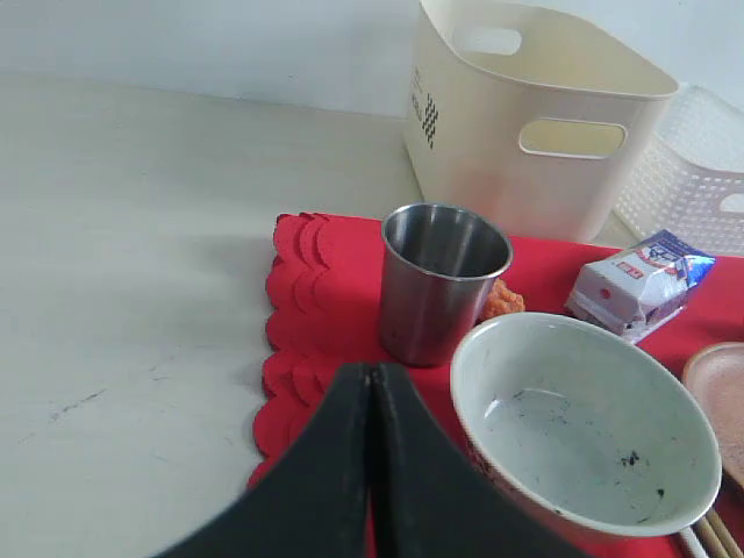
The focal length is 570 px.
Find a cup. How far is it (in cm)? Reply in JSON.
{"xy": [445, 255], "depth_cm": 35.8}
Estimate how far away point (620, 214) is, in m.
0.54
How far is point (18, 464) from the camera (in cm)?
27.1
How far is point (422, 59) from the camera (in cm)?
51.8
